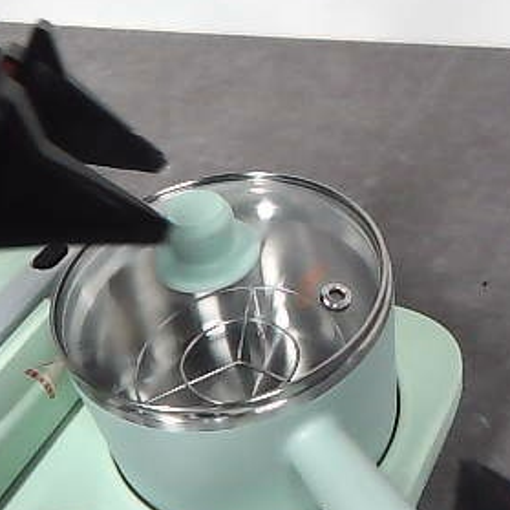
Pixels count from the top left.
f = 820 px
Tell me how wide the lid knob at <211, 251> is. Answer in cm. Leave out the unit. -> 4.2
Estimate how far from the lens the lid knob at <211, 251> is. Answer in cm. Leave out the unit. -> 35.7
